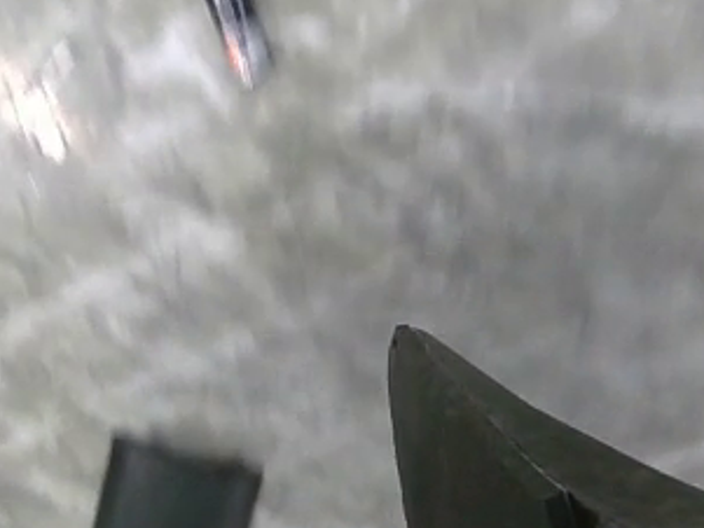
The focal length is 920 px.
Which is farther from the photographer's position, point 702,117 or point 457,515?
point 702,117

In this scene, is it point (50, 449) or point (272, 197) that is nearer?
point (272, 197)

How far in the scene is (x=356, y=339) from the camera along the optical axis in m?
0.225

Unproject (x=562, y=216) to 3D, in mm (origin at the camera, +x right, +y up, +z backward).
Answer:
(47, 11, -216)

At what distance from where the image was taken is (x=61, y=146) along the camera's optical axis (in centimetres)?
21.0

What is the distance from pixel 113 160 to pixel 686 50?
0.128 metres

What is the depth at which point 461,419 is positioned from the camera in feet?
0.347

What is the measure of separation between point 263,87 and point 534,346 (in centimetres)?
8.8

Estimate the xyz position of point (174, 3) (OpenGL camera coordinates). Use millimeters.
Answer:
(-40, 58, -200)

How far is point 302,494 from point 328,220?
7.3cm

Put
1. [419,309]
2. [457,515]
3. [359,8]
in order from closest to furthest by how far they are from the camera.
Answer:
[457,515], [359,8], [419,309]

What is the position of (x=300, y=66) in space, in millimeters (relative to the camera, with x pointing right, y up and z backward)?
(-12, 44, -205)

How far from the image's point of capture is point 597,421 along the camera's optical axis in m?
0.232

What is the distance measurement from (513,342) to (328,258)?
0.048 m

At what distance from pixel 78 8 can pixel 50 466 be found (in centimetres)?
11.9

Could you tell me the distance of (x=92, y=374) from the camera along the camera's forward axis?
0.228 metres

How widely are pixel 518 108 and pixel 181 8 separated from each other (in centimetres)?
7.8

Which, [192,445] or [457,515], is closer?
[457,515]

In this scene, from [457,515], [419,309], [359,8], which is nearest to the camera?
[457,515]

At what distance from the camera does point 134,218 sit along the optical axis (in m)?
0.215

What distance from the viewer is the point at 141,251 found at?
0.218 metres

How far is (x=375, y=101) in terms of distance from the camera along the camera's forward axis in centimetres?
20.8

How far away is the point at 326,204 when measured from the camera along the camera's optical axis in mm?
215
